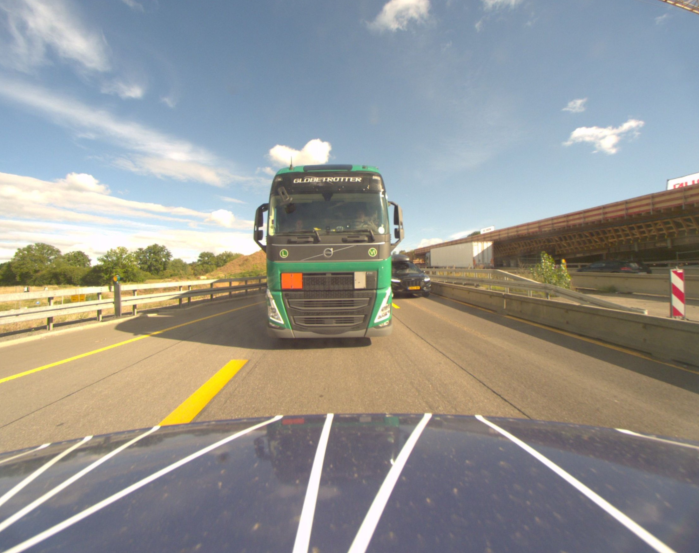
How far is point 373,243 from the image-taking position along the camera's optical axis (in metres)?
5.66

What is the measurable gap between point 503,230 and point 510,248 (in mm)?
6425

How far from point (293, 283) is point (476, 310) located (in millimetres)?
7424

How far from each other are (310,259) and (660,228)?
3375cm

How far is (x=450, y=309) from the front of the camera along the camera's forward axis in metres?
10.6

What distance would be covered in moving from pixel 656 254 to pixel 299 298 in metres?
35.7

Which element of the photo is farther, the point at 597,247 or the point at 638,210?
the point at 597,247

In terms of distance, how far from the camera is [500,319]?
8583 mm

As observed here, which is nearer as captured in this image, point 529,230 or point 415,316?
point 415,316

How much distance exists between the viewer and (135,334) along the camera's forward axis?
25.5 feet

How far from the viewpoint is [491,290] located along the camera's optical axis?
577 inches

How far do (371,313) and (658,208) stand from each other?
2766 centimetres

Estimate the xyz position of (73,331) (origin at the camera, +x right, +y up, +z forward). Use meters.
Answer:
(-8.23, -1.62, 8.09)

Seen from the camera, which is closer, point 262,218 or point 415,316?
point 262,218

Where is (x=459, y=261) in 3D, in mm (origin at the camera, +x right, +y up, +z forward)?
(14520, 2102, 39952)

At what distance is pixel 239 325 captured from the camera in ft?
27.8

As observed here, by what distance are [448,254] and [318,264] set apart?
40412 millimetres

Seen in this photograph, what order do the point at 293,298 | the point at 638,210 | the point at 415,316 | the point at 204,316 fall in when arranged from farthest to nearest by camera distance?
the point at 638,210, the point at 204,316, the point at 415,316, the point at 293,298

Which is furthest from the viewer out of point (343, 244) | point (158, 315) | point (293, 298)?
point (158, 315)

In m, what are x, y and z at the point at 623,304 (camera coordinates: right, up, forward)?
(9.45, -0.95, 10.73)

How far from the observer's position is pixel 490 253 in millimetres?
35356

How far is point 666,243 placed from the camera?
23942 mm

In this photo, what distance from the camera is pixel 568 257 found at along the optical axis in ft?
109
